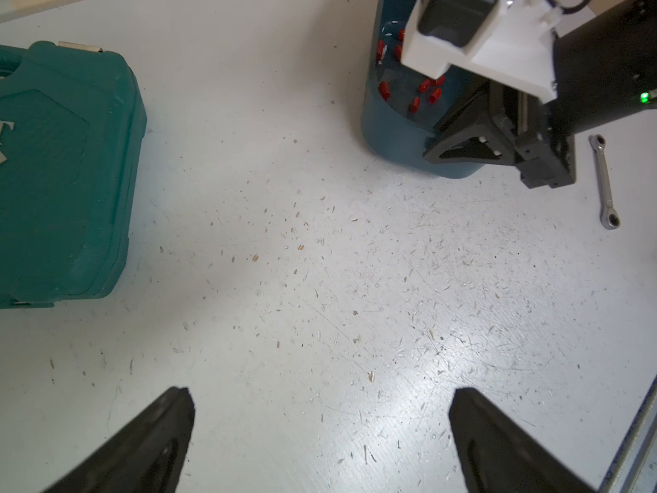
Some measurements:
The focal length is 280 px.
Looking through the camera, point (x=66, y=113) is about 7.9 inches away.
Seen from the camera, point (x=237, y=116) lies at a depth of 11.5 inches.
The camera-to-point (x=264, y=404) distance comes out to 9.1 inches.
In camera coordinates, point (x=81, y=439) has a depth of 7.8 inches.
